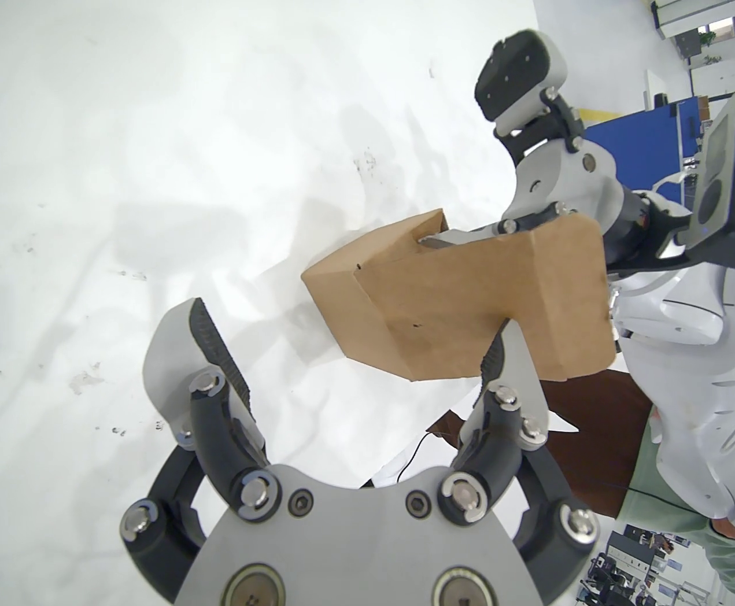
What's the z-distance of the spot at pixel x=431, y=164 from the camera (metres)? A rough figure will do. 0.29
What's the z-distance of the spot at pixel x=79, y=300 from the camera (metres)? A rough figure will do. 0.14
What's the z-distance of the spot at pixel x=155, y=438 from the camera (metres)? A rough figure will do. 0.16
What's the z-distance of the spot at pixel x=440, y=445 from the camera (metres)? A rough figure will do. 1.43
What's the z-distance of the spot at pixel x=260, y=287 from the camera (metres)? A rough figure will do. 0.19
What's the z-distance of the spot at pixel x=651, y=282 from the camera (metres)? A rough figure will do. 0.20
